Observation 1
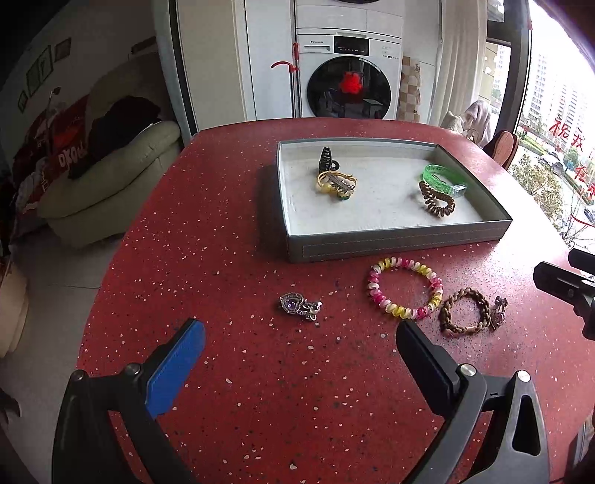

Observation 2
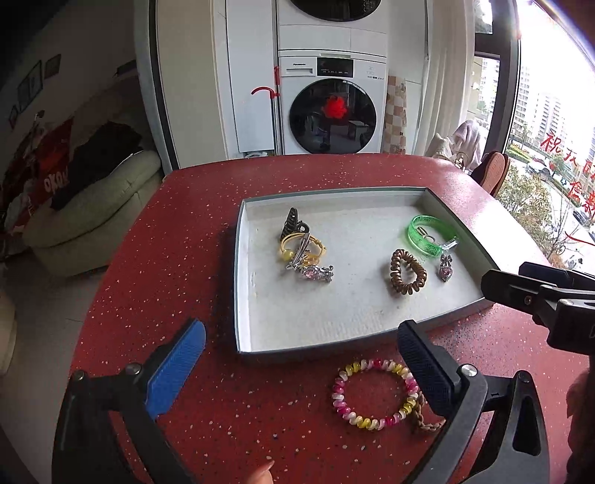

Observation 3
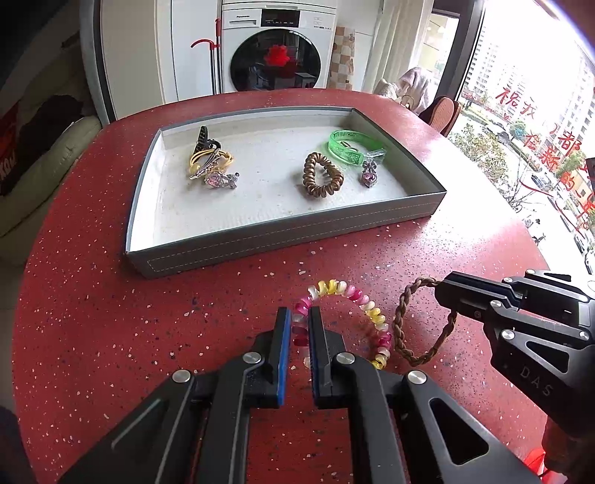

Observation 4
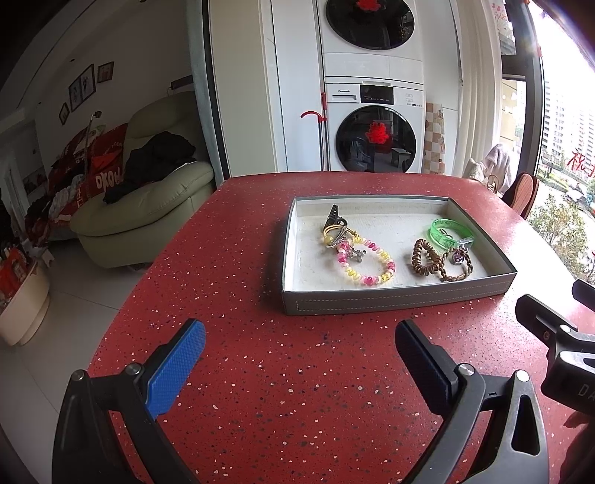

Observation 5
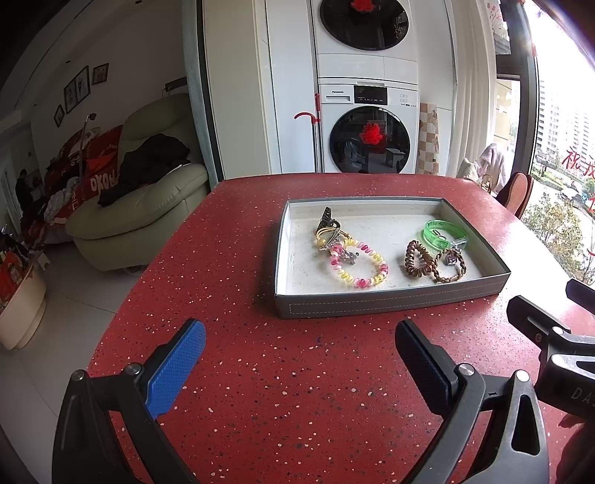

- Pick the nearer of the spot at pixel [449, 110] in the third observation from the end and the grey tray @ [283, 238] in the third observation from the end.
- That would be the grey tray @ [283, 238] in the third observation from the end.
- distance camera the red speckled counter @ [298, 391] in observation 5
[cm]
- Depth: 16.7 centimetres.
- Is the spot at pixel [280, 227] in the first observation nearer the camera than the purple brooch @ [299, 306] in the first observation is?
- No.
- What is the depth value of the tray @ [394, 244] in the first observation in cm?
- The depth is 20.4 centimetres.
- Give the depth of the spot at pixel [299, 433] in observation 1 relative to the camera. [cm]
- The spot at pixel [299, 433] in observation 1 sits about 12.0 centimetres away.
